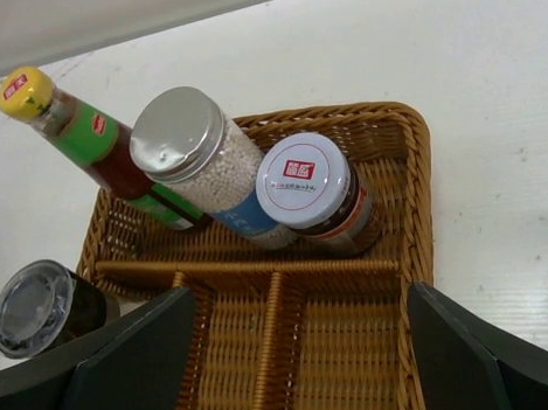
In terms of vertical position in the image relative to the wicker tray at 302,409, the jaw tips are further up.
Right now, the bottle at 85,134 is 22.7 centimetres from the gripper tips.
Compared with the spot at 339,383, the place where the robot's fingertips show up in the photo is higher.
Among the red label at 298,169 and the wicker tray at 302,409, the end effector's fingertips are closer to the red label.
